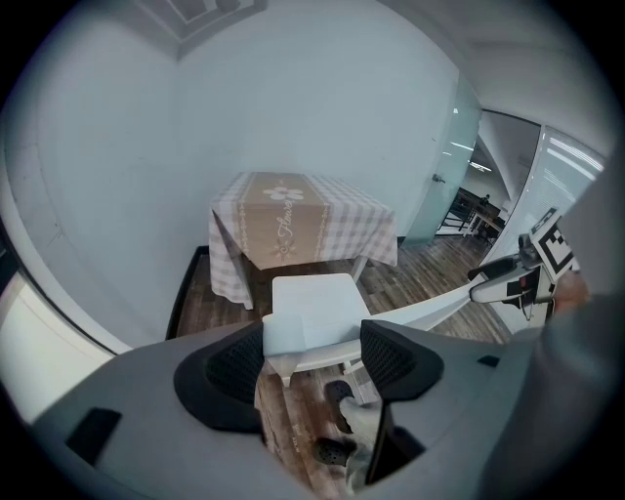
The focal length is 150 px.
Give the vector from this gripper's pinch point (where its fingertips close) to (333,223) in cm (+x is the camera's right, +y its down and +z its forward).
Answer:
(6.9, -16.2, 49.3)

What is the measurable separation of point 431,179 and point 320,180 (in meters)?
1.391

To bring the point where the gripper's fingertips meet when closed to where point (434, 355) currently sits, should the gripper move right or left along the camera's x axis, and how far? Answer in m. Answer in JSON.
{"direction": "right", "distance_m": 0.038}

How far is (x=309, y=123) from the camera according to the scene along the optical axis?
78.8cm

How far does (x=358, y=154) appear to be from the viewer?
101.3 cm

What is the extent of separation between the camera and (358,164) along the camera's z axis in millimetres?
1063

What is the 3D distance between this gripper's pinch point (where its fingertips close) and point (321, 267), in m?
1.217

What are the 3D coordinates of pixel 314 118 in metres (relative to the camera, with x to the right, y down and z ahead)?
(0.000, -0.853, 0.777)

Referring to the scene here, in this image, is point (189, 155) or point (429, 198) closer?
point (189, 155)

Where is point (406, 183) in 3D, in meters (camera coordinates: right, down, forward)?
(0.956, -0.690, 1.320)

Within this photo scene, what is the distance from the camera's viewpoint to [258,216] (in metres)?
0.496

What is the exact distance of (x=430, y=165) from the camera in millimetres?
1265

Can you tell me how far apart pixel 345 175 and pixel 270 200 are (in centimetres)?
82.4

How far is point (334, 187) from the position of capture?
0.780 metres

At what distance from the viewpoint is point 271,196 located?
20.88 inches

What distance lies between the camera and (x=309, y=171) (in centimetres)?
99.1

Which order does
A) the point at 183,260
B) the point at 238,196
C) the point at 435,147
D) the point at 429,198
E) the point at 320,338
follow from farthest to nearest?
the point at 429,198
the point at 435,147
the point at 183,260
the point at 238,196
the point at 320,338

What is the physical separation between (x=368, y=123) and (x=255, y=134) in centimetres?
81.7

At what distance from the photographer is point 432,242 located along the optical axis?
2.177 metres

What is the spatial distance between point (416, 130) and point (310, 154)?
1.074 meters

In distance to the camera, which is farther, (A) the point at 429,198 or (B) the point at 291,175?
(A) the point at 429,198

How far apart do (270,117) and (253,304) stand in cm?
120.7

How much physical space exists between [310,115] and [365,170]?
0.610m

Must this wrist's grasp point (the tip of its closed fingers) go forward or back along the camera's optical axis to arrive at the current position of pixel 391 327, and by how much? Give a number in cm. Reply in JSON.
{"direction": "back", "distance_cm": 3.7}

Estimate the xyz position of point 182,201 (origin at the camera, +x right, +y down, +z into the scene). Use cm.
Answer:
(-92.5, -33.2, 79.8)

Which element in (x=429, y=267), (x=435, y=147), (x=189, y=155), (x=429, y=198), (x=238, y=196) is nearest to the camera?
(x=238, y=196)

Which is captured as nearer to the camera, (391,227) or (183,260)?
(391,227)
